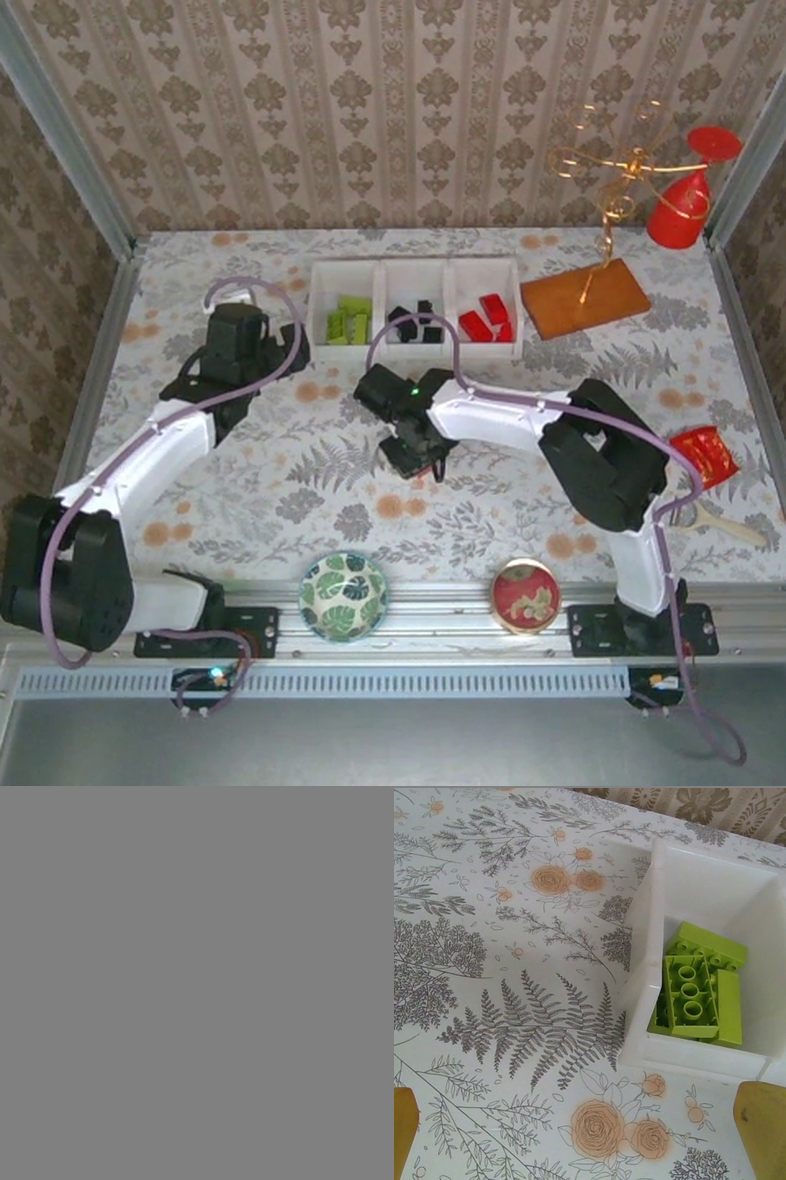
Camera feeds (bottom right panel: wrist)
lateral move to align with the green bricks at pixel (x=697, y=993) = Right 94 millimeters
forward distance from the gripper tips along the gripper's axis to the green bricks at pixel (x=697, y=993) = 144 millimeters
